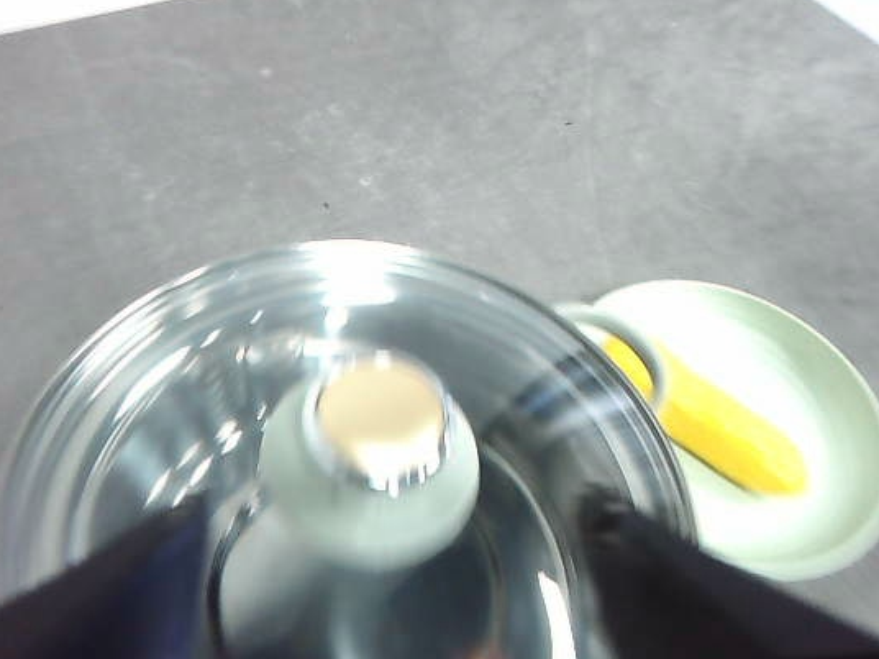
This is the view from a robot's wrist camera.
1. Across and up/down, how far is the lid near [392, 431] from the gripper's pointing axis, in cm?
The gripper should go 0.1 cm left and 2.2 cm down.
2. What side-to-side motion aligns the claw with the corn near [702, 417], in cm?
16.9 cm right, roughly.
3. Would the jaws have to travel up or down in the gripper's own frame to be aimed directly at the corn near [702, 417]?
Shift down.
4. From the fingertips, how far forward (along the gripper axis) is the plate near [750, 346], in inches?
13.4 in or so.
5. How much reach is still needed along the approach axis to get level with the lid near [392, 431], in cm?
7.6 cm more.
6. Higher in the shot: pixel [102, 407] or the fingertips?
Pixel [102, 407] is higher in the shot.
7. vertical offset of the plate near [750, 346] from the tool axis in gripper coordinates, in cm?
It's 8.9 cm down in the gripper's frame.
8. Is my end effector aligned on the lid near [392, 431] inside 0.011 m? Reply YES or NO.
NO
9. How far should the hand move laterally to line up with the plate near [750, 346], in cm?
Something like 22.8 cm right.
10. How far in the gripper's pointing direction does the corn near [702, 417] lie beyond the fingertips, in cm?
The corn near [702, 417]: 26.0 cm.
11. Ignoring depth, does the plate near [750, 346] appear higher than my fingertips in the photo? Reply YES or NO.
YES.
